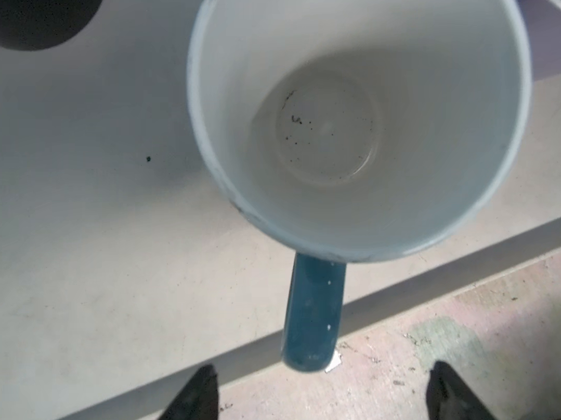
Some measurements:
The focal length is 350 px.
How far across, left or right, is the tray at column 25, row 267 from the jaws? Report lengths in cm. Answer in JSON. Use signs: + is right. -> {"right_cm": -14.6}
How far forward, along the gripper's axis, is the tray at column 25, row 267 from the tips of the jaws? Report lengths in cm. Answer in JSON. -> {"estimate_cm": 7.7}
